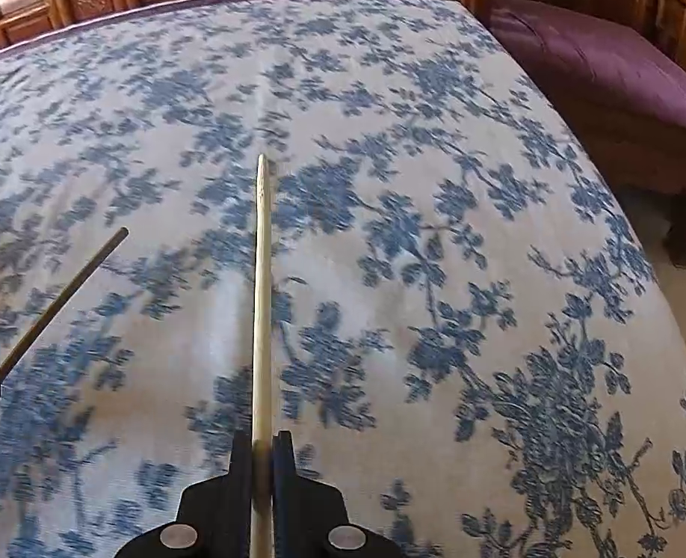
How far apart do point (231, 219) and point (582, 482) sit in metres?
0.214

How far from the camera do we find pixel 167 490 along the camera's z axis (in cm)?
14.9

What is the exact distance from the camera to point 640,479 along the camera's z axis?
15.2cm

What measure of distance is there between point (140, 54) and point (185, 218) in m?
0.326

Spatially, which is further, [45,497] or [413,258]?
[413,258]

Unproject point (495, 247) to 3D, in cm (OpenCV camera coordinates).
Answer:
(8.1, -1.8, 23.5)

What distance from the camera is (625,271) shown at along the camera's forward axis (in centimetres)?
22.8

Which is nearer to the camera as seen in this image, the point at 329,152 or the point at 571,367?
the point at 571,367

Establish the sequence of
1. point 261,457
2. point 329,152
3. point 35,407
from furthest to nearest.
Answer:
1. point 329,152
2. point 35,407
3. point 261,457

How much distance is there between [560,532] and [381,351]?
0.106 metres

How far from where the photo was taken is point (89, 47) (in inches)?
19.54

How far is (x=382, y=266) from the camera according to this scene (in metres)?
0.224

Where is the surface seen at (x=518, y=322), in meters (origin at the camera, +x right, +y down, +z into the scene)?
(0.083, 0.018, 0.203)

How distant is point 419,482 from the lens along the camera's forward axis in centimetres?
15.6

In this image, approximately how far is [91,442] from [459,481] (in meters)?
0.148

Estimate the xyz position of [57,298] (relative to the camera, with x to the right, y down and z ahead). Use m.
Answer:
(-0.149, 0.007, 0.209)

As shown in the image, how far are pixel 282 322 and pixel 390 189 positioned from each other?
0.109 metres

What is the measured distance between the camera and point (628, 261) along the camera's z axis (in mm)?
233

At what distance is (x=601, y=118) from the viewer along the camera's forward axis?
0.702 metres

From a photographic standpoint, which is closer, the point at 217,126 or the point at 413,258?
the point at 413,258

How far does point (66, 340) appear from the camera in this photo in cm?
19.3

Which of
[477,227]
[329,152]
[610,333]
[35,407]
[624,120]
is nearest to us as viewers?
[35,407]

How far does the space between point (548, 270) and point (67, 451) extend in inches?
9.62
